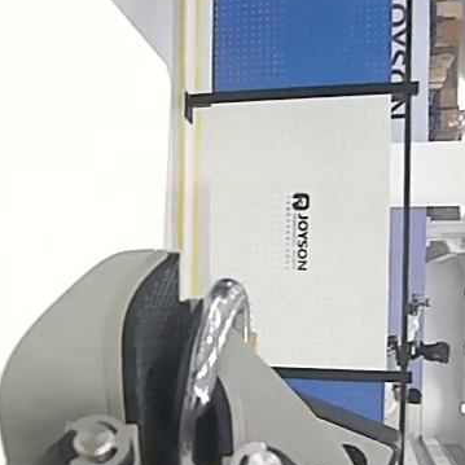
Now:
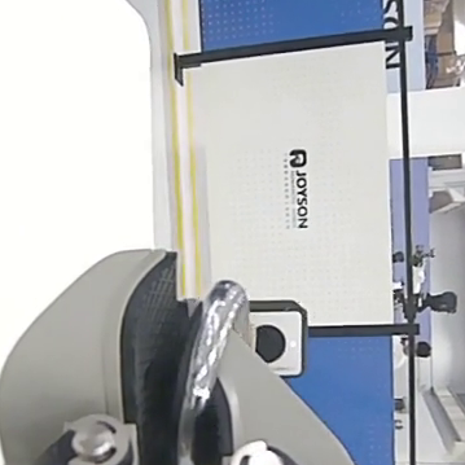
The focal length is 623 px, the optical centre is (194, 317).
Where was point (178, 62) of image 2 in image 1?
[188, 101]
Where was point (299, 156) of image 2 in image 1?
[302, 199]
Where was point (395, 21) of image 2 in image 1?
[402, 74]
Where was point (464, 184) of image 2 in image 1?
[461, 236]
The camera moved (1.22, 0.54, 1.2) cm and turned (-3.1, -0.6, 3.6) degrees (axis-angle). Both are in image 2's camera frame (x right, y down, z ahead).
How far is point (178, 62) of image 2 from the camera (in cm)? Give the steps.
In image 1: (188, 101)
Lens distortion: small
Without the rotation = (188, 101) rotated by (3.1, 0.6, -3.6) degrees = (180, 63)
Parallax in x = 180 − 178 = 2 px, too small to triangulate
Depth by eye ≈ 318.2 cm
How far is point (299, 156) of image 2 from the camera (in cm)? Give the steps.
In image 1: (302, 199)
Lens distortion: small
Without the rotation = (302, 199) rotated by (3.1, 0.6, -3.6) degrees = (301, 157)
Parallax in x = 301 − 299 = 2 px, too small to triangulate
Depth by eye ≈ 308.1 cm
